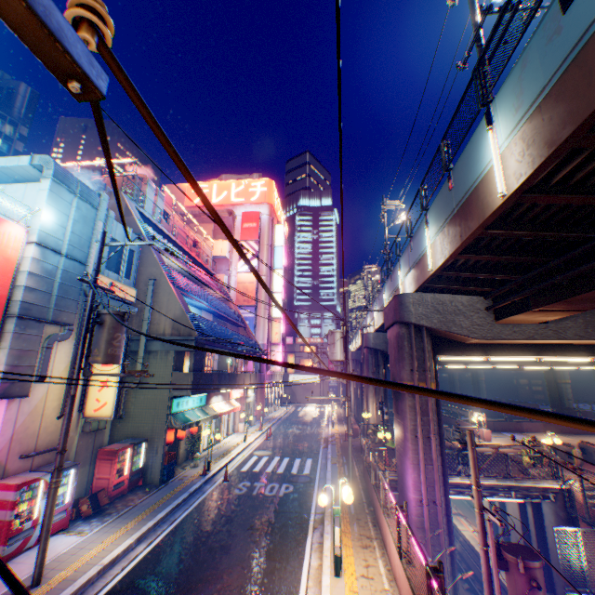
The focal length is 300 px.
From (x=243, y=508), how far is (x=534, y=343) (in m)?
15.5

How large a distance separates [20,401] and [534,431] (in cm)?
3877

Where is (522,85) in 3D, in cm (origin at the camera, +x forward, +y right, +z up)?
(606, 459, 433)

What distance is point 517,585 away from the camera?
283 inches

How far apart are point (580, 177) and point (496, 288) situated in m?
7.70

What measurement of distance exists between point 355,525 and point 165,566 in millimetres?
6424

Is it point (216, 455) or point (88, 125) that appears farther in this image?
point (88, 125)

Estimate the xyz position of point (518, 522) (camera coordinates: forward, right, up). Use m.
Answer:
(18.70, 13.88, -14.17)

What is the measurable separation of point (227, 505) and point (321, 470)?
6.65 meters

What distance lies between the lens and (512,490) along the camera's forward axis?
15531 mm

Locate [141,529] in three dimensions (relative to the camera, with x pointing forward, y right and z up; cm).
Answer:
(1047, -548, -816)

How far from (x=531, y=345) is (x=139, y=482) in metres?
20.2

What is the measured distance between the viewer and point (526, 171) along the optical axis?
604 cm

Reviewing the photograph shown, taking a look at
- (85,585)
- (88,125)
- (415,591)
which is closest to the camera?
(415,591)

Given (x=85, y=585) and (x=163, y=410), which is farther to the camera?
(x=163, y=410)

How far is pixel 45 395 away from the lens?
10.7 metres

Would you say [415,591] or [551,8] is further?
[415,591]

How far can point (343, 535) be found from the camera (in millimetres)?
10250

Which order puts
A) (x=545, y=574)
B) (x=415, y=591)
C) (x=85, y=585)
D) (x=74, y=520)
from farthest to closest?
(x=545, y=574)
(x=74, y=520)
(x=85, y=585)
(x=415, y=591)

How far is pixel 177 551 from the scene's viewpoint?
31.4 feet

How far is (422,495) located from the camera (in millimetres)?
12477

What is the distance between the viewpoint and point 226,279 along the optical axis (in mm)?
38156

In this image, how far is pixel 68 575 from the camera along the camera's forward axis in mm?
8047
